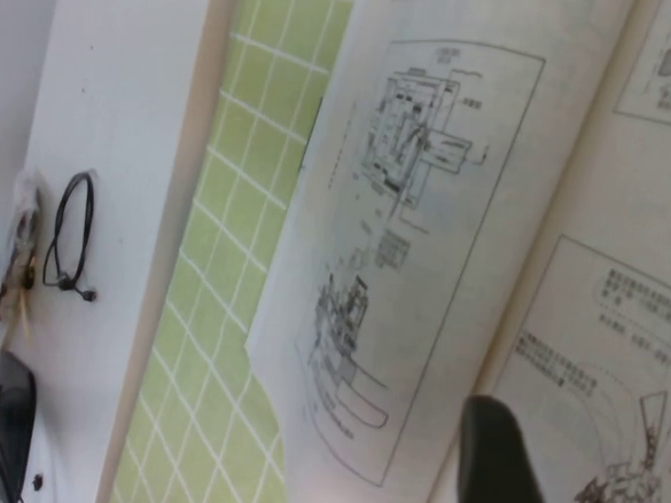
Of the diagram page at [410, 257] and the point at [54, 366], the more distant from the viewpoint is the point at [54, 366].
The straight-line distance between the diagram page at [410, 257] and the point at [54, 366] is 65.5 cm.
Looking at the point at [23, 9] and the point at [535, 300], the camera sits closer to the point at [535, 300].
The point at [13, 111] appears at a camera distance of 107.7 cm.
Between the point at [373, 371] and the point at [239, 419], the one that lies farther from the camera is the point at [239, 419].
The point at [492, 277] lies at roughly 22.2 cm from the camera.
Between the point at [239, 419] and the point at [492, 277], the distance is 25.3 cm.
